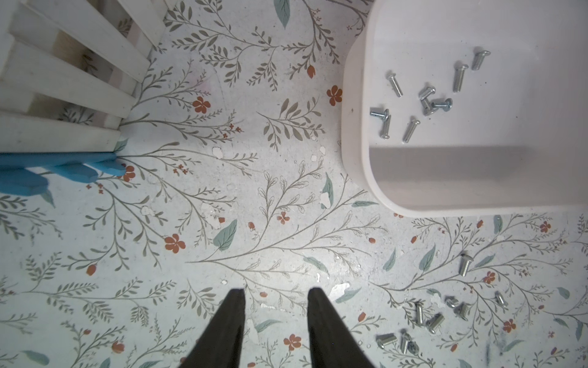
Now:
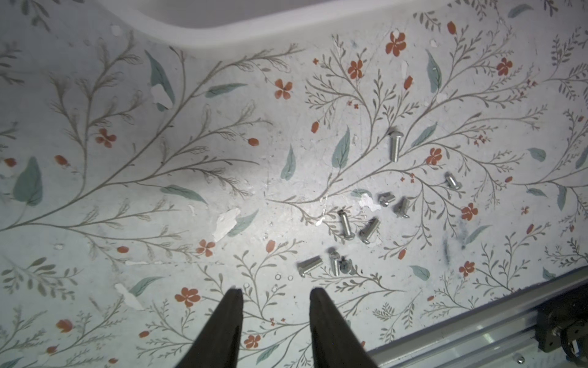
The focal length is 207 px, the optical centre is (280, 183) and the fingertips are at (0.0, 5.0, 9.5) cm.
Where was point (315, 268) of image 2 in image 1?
[390, 343]
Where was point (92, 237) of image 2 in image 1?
[247, 280]
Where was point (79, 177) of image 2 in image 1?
[257, 238]
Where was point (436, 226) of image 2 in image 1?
[483, 331]
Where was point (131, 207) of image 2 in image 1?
[280, 266]
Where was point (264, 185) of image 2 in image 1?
[370, 271]
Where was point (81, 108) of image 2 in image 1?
[276, 197]
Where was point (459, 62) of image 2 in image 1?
[515, 217]
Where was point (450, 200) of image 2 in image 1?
[496, 312]
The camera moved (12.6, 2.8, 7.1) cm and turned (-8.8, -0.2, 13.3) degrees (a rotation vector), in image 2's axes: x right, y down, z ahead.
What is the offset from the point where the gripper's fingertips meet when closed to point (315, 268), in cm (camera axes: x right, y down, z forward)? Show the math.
In image 1: (390, 343)
Lens distortion: small
With the camera's turn undone = (390, 343) rotated by (8.8, 0.2, -13.3) degrees = (409, 272)
Disparity in x = 409 - 315 = 94 px
Pixels from centre = 409 - 280 = 129 px
Depth = (focal length * move right - pixels from centre * move ahead) / disparity = (207 * 12.6 - 129 * 7.1) / 94 = (2608.2 - 915.9) / 94 = 1692.3 / 94 = 18.0 cm
Right of the camera: about 3.1 cm
Down from the camera: about 7.0 cm
Offset = (right, down, depth) - fingertips = (3.1, 7.0, 18.0) - (0.0, 5.0, 9.5) = (3.1, 2.0, 8.5) cm
Between the fingers? no
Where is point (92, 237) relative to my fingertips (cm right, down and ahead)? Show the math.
In image 1: (247, 280)
Lens distortion: small
With the camera's turn undone = (247, 280) rotated by (8.8, 0.2, -13.3) degrees = (268, 248)
Disparity in x = 268 - 92 = 176 px
Pixels from centre = 268 - 280 = -12 px
Depth = (focal length * move right - pixels from centre * move ahead) / disparity = (207 * 12.6 - (-12) * 7.1) / 176 = (2608.2 - (-85.2)) / 176 = 2693.4 / 176 = 15.3 cm
Right of the camera: about -13.9 cm
Down from the camera: about 3.8 cm
Offset = (right, down, depth) - fingertips = (-13.9, 3.8, 15.3) - (0.0, 5.0, 9.5) = (-13.9, -1.2, 5.8) cm
Between the fingers? no
